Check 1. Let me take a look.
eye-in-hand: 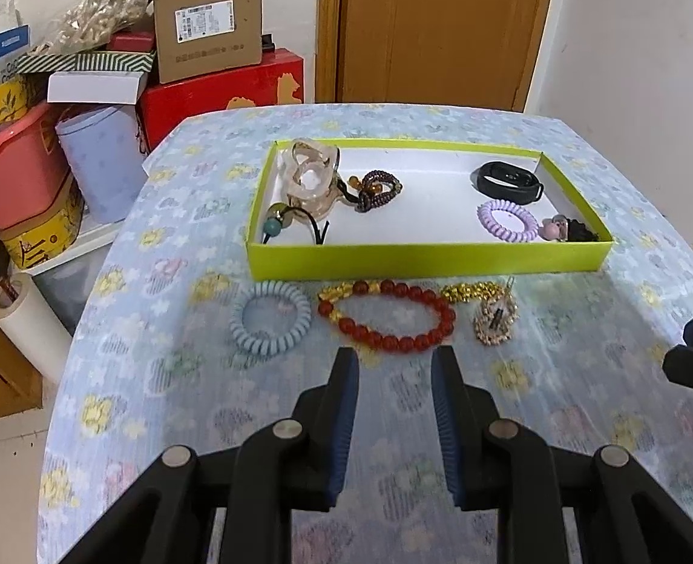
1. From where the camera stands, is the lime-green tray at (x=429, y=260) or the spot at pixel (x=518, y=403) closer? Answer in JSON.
{"result": "spot at pixel (x=518, y=403)"}
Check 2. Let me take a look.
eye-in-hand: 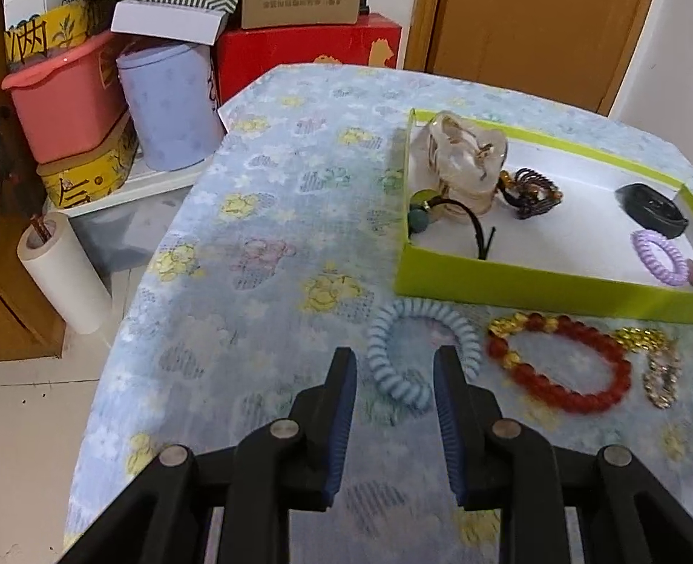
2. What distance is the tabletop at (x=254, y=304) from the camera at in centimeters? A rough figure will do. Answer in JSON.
{"result_cm": 18}
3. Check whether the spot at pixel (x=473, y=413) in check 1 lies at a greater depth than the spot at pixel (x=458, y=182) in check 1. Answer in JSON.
{"result": false}
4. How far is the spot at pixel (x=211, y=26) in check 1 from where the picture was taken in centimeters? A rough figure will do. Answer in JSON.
{"result_cm": 62}
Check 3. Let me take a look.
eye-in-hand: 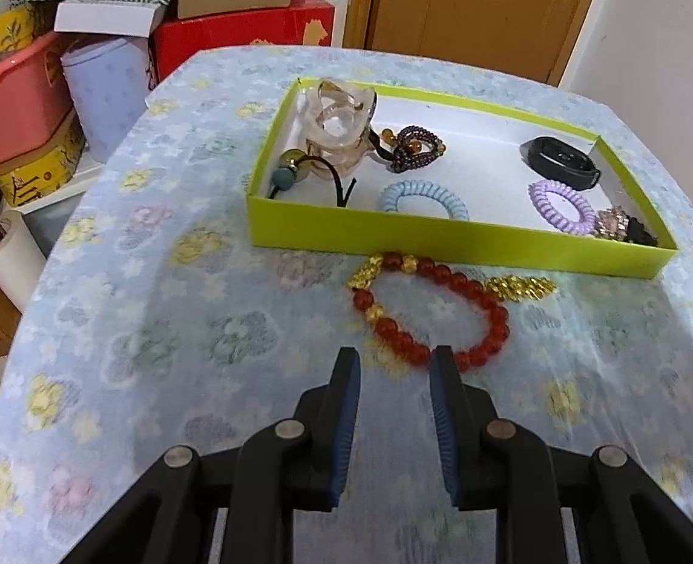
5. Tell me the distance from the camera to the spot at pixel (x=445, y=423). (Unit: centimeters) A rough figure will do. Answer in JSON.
{"result_cm": 9}
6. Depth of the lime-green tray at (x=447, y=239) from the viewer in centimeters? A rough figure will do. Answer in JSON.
{"result_cm": 18}
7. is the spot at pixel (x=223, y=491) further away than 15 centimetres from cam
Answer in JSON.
{"result": false}
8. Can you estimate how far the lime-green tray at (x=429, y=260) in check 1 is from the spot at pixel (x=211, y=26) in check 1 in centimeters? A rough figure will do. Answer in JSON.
{"result_cm": 74}
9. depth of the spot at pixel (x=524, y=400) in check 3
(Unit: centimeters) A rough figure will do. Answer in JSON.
{"result_cm": 15}
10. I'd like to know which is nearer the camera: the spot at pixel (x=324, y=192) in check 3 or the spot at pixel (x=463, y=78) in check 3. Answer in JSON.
{"result": "spot at pixel (x=324, y=192) in check 3"}
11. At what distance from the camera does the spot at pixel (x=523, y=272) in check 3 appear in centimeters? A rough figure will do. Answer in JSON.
{"result_cm": 20}
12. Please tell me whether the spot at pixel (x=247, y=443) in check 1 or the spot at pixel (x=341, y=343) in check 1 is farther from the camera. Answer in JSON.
{"result": "spot at pixel (x=341, y=343) in check 1"}
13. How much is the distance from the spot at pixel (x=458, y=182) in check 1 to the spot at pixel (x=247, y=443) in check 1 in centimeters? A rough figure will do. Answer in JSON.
{"result_cm": 32}
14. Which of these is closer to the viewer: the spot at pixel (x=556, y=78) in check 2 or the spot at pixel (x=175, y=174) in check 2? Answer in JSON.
{"result": "spot at pixel (x=175, y=174) in check 2"}
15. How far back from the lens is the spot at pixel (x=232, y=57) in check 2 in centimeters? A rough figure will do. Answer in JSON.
{"result_cm": 62}
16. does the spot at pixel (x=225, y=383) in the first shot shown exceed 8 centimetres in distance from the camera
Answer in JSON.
{"result": true}
